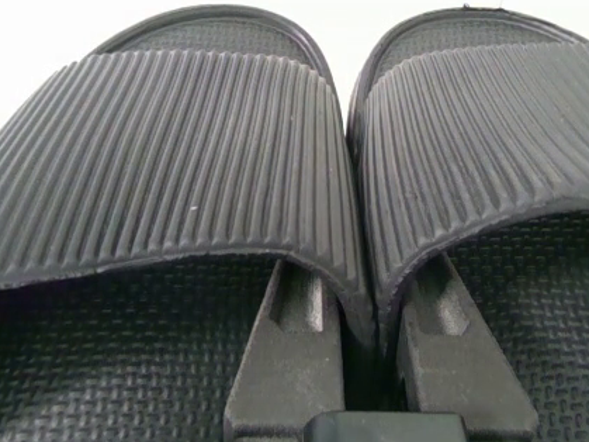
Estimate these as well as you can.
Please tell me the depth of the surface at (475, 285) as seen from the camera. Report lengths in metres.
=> 0.099
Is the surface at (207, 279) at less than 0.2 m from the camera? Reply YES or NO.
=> YES.
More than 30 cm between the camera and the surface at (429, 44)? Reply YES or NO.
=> NO.
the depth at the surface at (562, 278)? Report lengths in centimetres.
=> 9.9
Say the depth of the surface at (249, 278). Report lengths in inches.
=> 4.0
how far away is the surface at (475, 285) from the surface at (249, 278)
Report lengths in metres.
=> 0.050
